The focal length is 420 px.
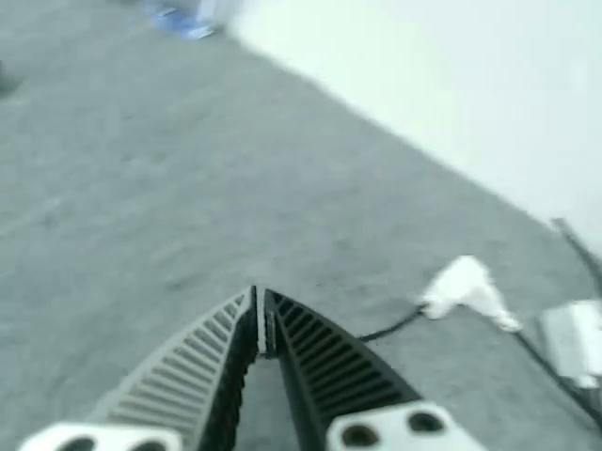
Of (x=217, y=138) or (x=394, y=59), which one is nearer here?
(x=217, y=138)

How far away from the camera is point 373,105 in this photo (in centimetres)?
43.1

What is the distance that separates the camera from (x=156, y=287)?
0.716ft

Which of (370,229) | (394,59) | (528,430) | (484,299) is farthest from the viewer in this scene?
(394,59)

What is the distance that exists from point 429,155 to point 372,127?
0.068m

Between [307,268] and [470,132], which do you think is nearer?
[307,268]

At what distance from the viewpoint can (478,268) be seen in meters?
0.294

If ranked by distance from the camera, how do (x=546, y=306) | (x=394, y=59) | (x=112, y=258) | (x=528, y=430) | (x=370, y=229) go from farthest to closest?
(x=394, y=59)
(x=546, y=306)
(x=370, y=229)
(x=528, y=430)
(x=112, y=258)

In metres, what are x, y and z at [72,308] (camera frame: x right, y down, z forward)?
(-0.104, 0.038, 0.195)

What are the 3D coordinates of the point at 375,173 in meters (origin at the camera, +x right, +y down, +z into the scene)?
(0.068, -0.047, 0.374)

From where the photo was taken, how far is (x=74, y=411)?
0.171 meters

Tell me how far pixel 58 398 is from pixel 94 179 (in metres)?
0.124

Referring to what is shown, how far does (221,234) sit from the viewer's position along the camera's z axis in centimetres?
25.8

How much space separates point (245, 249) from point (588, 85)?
0.333m

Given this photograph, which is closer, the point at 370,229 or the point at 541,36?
the point at 370,229

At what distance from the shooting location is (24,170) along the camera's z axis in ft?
0.756

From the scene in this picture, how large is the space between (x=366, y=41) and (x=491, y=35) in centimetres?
10.8

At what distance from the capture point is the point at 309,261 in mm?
274

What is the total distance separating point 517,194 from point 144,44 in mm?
384

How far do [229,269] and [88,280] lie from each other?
7.2cm

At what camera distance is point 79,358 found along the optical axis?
184 millimetres

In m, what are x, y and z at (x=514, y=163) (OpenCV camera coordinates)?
(0.214, -0.063, 0.425)

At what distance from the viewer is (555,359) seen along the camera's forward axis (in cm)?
31.1
